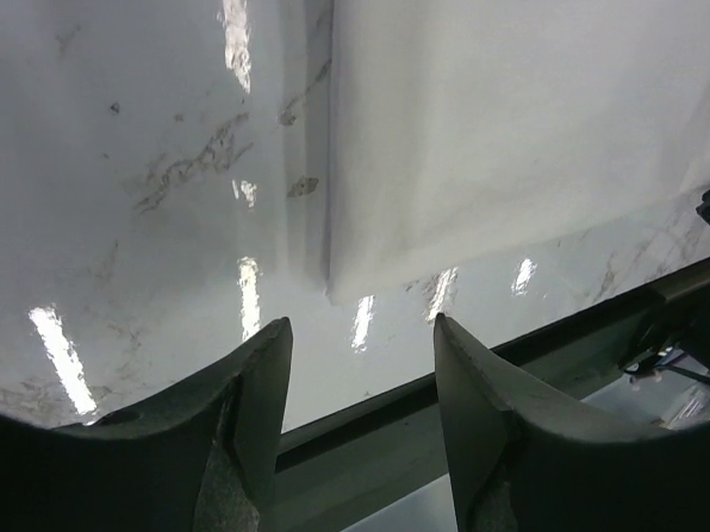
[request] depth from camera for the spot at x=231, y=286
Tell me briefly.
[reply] Approximately 164 mm.
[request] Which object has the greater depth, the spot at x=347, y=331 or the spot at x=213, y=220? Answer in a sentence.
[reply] The spot at x=347, y=331 is deeper.
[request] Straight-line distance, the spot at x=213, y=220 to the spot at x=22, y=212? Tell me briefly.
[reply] Approximately 48 mm.
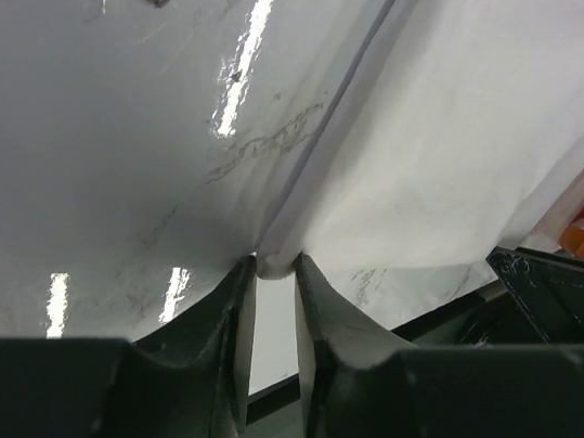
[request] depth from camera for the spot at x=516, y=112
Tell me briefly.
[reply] Approximately 181 mm.
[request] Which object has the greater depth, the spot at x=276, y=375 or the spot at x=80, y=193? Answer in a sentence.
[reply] The spot at x=276, y=375 is deeper.
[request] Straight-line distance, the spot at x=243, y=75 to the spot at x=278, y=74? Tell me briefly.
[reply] Approximately 11 mm.
